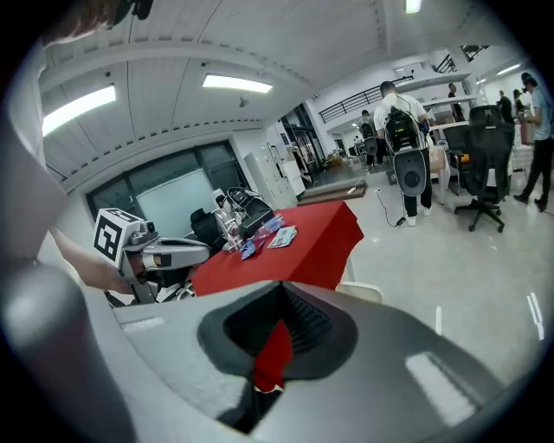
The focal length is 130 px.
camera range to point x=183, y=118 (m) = 1.8
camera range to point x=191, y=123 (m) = 2.1
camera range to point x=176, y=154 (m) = 2.4
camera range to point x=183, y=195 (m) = 2.5
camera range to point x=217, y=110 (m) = 2.2
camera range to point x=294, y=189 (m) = 3.7
